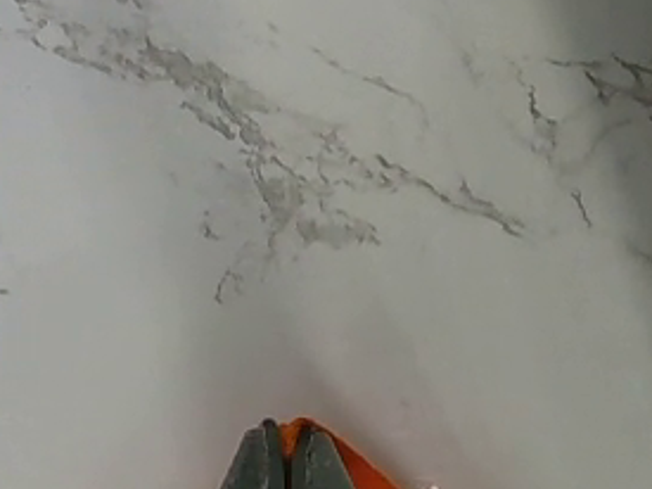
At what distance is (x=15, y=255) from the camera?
17.5cm

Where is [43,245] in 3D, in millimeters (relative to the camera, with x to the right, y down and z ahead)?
(-54, 0, 176)

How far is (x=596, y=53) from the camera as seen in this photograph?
0.19 metres

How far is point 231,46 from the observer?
0.18 meters

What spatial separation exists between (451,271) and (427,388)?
0.076 feet

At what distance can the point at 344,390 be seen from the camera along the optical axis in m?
0.18

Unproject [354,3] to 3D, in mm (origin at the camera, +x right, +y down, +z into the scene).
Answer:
(5, -46, 184)

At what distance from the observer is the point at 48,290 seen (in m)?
0.17

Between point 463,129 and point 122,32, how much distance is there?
0.224 feet

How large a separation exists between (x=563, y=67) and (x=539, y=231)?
0.03 m

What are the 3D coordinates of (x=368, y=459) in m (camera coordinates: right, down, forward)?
(0.008, 0.042, 0.177)

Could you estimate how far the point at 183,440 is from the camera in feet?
0.57

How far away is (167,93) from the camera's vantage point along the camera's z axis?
180 millimetres

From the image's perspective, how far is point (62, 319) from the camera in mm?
175

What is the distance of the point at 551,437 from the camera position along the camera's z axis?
7.09 inches

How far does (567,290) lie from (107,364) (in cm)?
9.0
